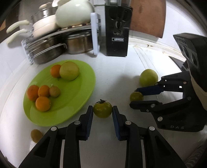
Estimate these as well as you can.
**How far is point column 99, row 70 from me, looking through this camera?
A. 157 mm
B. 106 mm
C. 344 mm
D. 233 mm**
D. 233 mm

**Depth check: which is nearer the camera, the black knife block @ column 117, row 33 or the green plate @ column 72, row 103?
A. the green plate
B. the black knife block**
A. the green plate

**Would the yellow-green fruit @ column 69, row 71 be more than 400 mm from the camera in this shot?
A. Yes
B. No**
B. No

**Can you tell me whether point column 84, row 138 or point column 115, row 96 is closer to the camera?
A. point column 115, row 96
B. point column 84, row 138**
B. point column 84, row 138

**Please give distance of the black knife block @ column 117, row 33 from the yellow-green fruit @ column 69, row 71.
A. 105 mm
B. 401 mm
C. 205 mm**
C. 205 mm

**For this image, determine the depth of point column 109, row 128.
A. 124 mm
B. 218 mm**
A. 124 mm

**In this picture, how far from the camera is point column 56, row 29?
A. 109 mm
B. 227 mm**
B. 227 mm

